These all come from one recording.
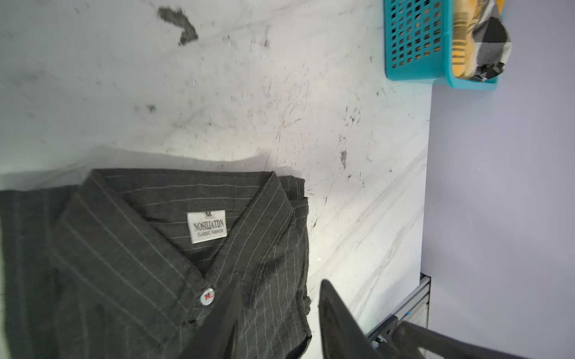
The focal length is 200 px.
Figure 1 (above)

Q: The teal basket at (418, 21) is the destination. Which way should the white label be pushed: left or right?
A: right
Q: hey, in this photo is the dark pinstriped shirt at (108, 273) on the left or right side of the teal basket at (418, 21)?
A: left
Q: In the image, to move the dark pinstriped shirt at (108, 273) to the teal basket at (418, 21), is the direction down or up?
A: up
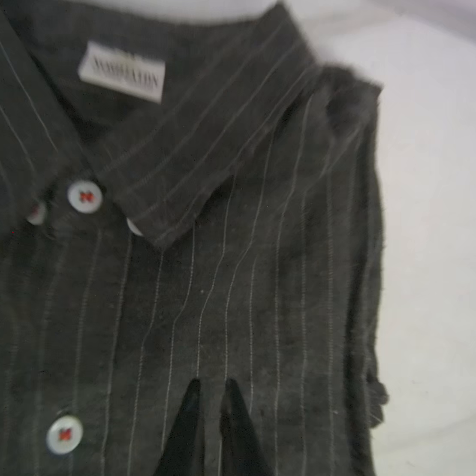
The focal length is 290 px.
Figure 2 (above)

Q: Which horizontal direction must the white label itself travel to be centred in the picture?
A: right
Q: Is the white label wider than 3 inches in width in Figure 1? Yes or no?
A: no
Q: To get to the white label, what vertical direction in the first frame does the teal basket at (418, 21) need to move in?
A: down
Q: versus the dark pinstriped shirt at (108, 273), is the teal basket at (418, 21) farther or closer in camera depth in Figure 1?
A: farther
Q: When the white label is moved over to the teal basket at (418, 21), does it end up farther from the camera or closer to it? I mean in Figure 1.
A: farther
